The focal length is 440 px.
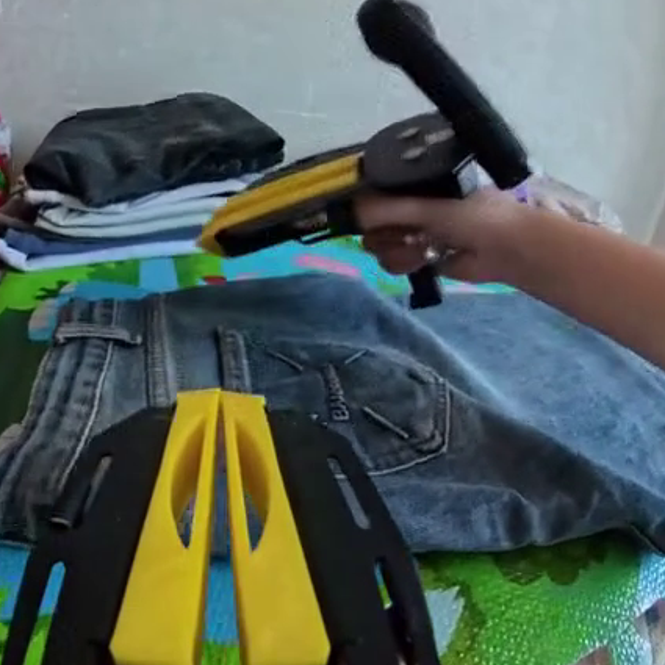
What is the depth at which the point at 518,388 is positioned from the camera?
459mm

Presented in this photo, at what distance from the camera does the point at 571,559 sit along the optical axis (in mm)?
309

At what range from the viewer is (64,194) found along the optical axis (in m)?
0.505

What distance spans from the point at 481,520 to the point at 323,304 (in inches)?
10.63

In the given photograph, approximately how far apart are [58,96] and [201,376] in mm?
889

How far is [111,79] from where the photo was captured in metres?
0.840

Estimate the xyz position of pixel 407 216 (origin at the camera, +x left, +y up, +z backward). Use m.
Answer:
(-0.050, 0.074, -0.284)

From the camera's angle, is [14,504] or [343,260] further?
[343,260]

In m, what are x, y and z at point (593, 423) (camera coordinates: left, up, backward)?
(-0.292, -0.089, -0.446)

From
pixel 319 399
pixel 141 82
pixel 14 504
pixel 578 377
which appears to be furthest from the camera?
pixel 141 82

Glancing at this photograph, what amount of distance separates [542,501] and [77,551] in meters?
0.335

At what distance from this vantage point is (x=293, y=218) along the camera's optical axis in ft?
0.917

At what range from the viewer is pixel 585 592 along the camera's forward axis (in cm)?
28.5

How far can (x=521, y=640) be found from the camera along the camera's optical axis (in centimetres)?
24.8

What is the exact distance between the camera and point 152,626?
0.056m

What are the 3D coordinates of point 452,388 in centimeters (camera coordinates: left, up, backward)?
(-10.7, -4.7, -38.5)

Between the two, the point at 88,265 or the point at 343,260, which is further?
the point at 343,260

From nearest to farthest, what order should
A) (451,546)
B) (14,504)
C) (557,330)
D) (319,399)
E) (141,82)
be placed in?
(14,504) < (451,546) < (319,399) < (557,330) < (141,82)

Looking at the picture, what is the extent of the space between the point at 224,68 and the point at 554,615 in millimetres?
1146

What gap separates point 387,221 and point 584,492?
0.254 m

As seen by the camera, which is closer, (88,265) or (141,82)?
(88,265)

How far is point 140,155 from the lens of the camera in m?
0.573
